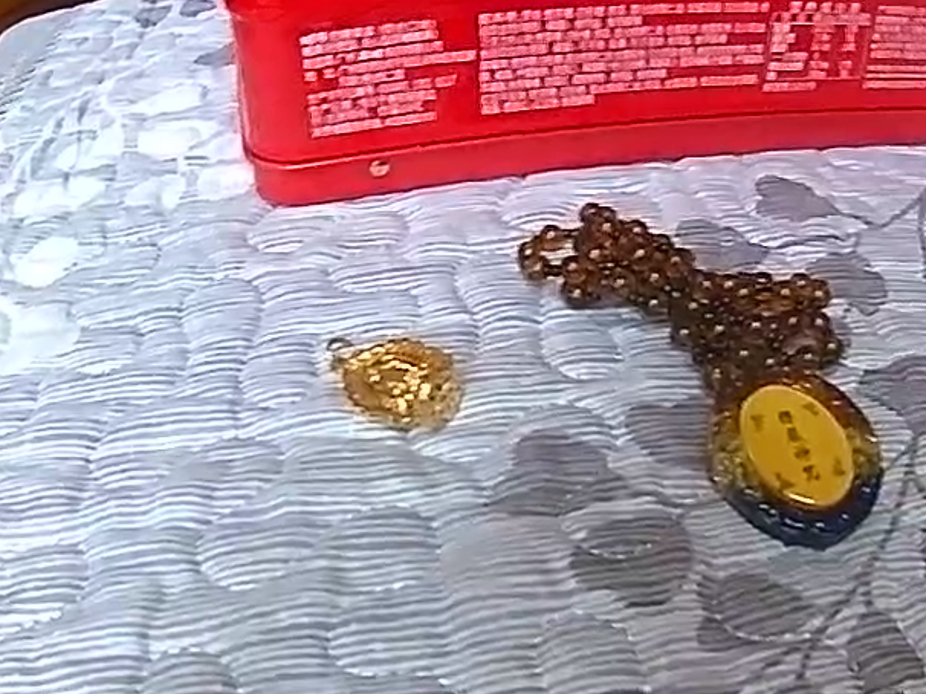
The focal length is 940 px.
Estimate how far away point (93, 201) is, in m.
0.246
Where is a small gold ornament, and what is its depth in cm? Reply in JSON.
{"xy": [401, 381], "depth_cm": 18.7}
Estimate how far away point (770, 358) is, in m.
0.187
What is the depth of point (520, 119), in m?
0.233
